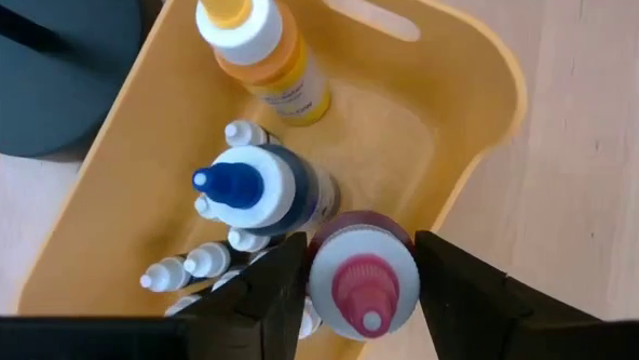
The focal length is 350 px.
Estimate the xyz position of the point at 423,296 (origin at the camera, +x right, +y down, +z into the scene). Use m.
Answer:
(0.028, 0.032, 0.094)

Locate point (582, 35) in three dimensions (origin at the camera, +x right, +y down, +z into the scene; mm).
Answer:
(143, -79, 185)

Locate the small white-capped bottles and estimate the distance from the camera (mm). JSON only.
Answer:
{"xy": [188, 272], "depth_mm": 180}

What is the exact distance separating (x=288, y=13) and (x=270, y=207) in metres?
0.076

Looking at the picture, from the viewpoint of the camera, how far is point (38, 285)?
15.2 centimetres

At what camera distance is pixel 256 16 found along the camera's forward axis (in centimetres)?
11.9

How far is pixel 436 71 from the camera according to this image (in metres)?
0.153

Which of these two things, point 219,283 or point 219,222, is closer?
point 219,283

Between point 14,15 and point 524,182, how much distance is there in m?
0.301

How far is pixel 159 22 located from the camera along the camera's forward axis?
0.146m

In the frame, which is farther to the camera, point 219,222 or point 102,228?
point 219,222

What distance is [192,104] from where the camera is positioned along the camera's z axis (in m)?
0.180

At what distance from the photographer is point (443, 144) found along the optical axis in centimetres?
18.6

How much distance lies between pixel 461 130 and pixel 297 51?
84 millimetres

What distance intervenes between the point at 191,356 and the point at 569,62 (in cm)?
22.7

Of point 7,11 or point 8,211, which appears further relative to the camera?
point 8,211

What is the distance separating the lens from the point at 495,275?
0.073 meters

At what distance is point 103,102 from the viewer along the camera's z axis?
0.704 ft
